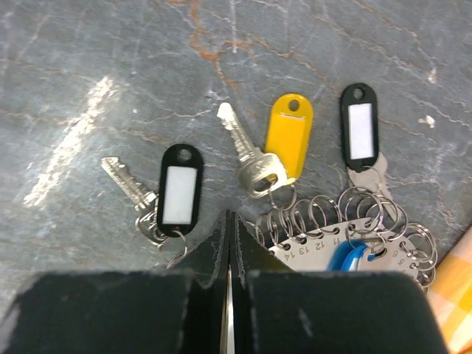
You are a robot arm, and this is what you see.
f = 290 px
Q: Should the hand be moved left or right to match up with the yellow tag near 292,110?
A: right
Q: Should the hand be moved left or right to match up with the black tag near 358,102?
A: right
Q: Along the gripper's axis, how far is the black tag near 358,102 ahead of the jaws?
A: approximately 50 mm
